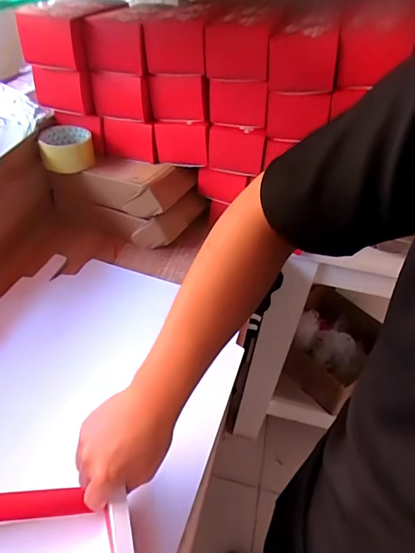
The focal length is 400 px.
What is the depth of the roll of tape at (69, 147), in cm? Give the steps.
Edges: (39, 149), (93, 149)
True size: about 8.9 cm
Size in the image = 93 - 39 = 54 px
Depth = focal length * true size / size in the image = 400 * 8.9 / 54 = 65.9 cm
